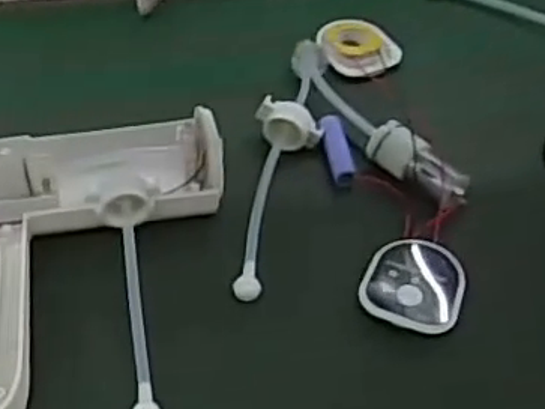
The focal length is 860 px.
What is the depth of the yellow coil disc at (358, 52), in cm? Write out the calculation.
Edges: (321, 48), (401, 48)
True size ≈ 5.5 cm
Size in the image = 401 − 321 = 80 px
Distance from the camera = focal length × true size / size in the image = 860 × 5.5 / 80 = 59.1 cm
